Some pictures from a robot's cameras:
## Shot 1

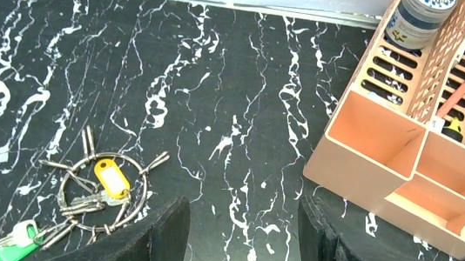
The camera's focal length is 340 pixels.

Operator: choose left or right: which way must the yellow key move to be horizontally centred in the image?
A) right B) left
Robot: A
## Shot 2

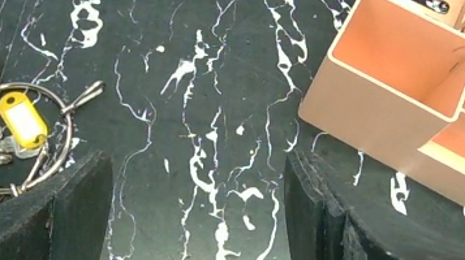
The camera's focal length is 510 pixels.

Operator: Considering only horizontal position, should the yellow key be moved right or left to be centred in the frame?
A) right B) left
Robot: A
